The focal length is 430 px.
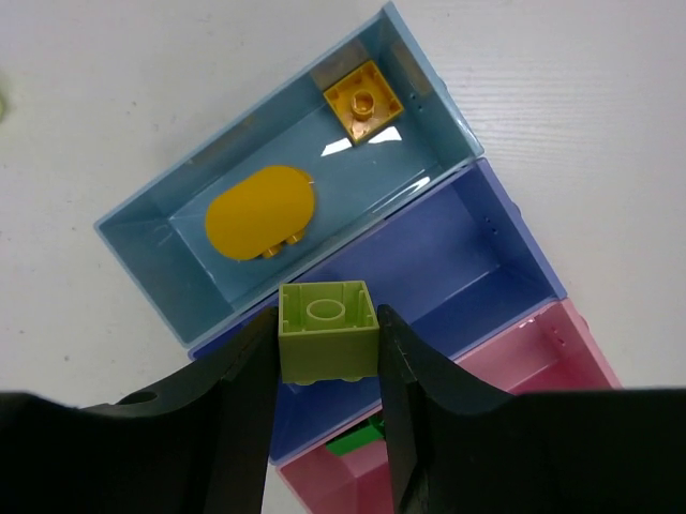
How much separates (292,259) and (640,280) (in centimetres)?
21.8

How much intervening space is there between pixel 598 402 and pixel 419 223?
0.749 ft

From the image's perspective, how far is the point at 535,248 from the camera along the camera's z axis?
0.186 metres

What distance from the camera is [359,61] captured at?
0.215m

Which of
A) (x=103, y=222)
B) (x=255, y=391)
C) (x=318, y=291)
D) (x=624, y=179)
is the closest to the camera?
(x=255, y=391)

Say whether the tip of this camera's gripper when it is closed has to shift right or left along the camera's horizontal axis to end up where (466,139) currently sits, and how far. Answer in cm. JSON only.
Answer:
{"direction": "right", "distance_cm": 5.7}

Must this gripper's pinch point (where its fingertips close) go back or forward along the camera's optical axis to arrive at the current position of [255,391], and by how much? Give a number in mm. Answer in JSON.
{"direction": "back", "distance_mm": 48}

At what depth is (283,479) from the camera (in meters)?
0.214

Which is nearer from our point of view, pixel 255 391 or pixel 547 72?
pixel 255 391

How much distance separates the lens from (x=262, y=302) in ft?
0.657

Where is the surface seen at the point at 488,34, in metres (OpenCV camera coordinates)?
(0.082, -0.129, 0.241)

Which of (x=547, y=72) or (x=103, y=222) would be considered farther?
(x=547, y=72)

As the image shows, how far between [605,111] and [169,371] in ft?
1.046

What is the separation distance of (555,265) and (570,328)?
71 mm

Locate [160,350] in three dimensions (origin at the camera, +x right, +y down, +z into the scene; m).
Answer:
(-0.125, 0.061, 0.284)

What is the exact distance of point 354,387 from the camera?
235mm

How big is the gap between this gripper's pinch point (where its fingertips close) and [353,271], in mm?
117

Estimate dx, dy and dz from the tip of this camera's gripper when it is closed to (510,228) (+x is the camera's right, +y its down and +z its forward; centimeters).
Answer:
(8.1, -3.4, 4.4)

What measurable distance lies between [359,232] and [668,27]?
216 millimetres

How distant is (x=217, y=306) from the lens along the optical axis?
0.837 feet

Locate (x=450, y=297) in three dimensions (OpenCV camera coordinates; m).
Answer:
(0.066, 0.023, 0.265)

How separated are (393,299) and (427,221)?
0.053m

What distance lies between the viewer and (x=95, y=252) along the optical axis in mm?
274

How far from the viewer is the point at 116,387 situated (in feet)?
0.955

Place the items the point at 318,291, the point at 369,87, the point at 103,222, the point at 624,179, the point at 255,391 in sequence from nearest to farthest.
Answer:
the point at 255,391 → the point at 318,291 → the point at 103,222 → the point at 369,87 → the point at 624,179

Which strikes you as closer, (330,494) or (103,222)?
(103,222)

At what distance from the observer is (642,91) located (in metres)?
0.242
